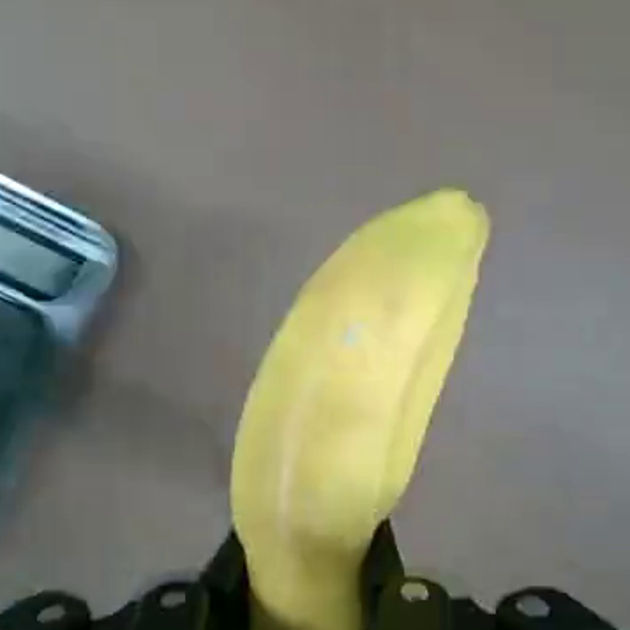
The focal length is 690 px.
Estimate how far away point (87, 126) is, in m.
0.388
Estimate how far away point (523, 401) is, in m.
0.418
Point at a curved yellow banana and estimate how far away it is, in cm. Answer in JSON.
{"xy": [357, 364], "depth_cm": 13.1}
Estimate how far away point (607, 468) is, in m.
0.424
